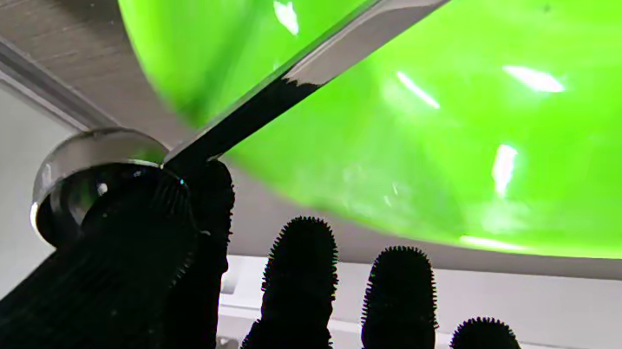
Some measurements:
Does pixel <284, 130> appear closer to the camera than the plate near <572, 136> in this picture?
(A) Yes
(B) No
A
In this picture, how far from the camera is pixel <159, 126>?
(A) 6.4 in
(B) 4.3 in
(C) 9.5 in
C
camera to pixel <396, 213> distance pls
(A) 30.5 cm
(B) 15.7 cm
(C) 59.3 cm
B
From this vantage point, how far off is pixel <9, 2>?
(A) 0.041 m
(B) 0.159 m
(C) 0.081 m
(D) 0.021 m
B
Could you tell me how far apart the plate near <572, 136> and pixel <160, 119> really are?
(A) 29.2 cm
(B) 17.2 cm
B
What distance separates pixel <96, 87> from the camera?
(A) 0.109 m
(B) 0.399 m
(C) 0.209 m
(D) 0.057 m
C
